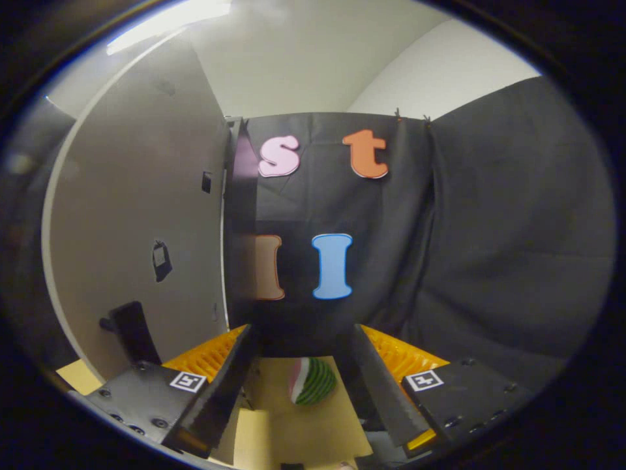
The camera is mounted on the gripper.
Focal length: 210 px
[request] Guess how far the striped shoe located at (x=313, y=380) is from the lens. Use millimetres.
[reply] 517 millimetres, roughly.
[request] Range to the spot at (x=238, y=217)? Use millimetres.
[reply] The spot at (x=238, y=217) sits about 426 millimetres away.
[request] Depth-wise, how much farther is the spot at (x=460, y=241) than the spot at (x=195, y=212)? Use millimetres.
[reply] The spot at (x=460, y=241) is farther by 331 millimetres.
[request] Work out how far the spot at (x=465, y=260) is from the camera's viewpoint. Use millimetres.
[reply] The spot at (x=465, y=260) sits about 557 millimetres away.
